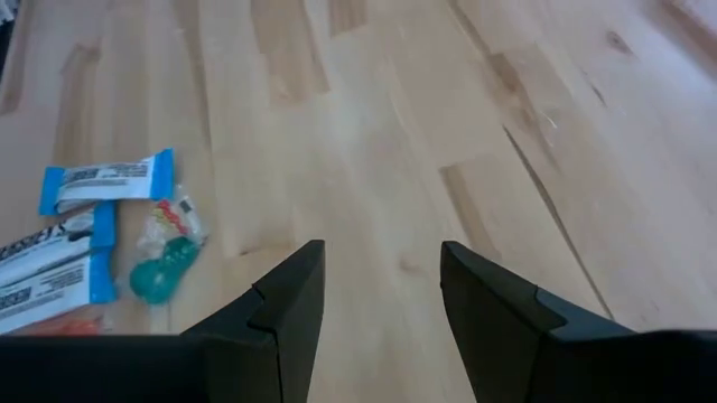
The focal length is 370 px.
Estimate the distance from the fingertips to the teal sweet seen at (158, 273). Measure in inches. Round it.
Measured from the fingertips, the teal sweet seen at (158, 273) is 6 inches away.

